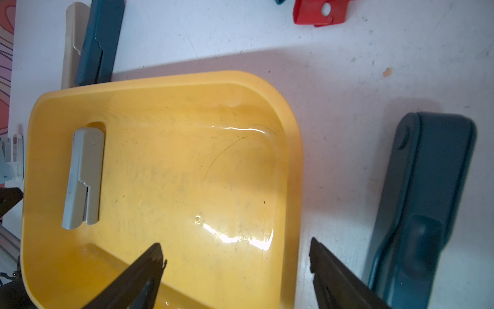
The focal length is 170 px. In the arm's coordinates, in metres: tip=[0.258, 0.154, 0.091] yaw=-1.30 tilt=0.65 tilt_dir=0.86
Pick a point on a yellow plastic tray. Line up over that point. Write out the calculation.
Yellow plastic tray: pixel (201, 177)
Going straight down, the gripper lands at: (274, 215)
Error right in the picture ≈ -0.084 m
Error up in the picture ≈ 0.033 m
Picture right, in the arm's axes = (cos(yaw), sin(yaw)) = (cos(-1.30), sin(-1.30)) = (0.267, -0.964)
Picture up, in the arm's axes = (-sin(yaw), cos(yaw)) = (0.964, 0.267)
Move = error right · picture right + error up · picture up = -0.084 · (0.267, -0.964) + 0.033 · (0.964, 0.267) = (0.009, 0.090) m
Goal = tip + move = (0.258, 0.154) + (0.009, 0.090) = (0.267, 0.244) m
Distance to move = √(0.009² + 0.090²) = 0.090 m
Lined up to begin with (within 0.02 m)? 0.090 ≥ 0.02, so no
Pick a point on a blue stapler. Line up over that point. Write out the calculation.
Blue stapler: pixel (95, 69)
Going straight down, the gripper lands at: (274, 215)
Error right in the picture ≈ -0.265 m
Error up in the picture ≈ 0.179 m
Picture right, in the arm's axes = (cos(yaw), sin(yaw)) = (cos(-1.30), sin(-1.30)) = (0.267, -0.964)
Picture up, in the arm's axes = (-sin(yaw), cos(yaw)) = (0.964, 0.267)
Move = error right · picture right + error up · picture up = -0.265 · (0.267, -0.964) + 0.179 · (0.964, 0.267) = (0.102, 0.303) m
Goal = tip + move = (0.258, 0.154) + (0.102, 0.303) = (0.360, 0.457) m
Distance to move = √(0.102² + 0.303²) = 0.320 m
Lined up to begin with (within 0.02 m)? 0.320 ≥ 0.02, so no
